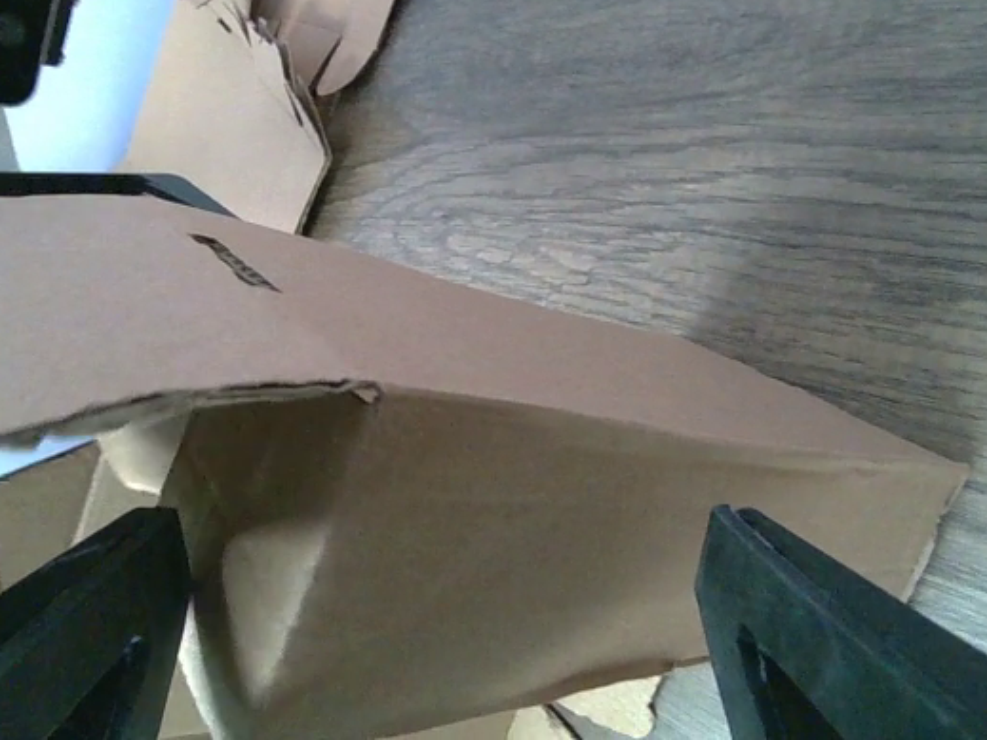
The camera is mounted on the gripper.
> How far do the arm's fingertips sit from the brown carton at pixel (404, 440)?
21 mm away.
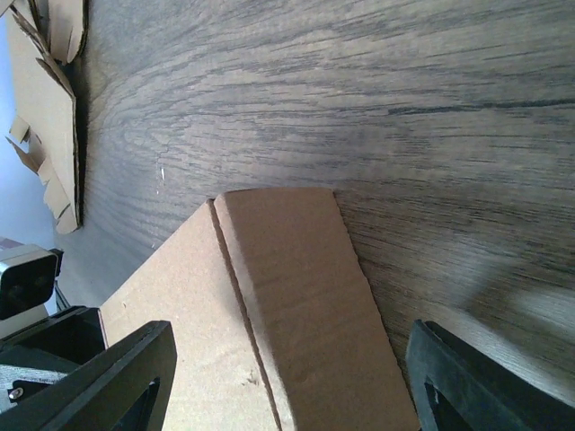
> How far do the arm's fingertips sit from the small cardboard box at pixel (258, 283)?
19 mm away.
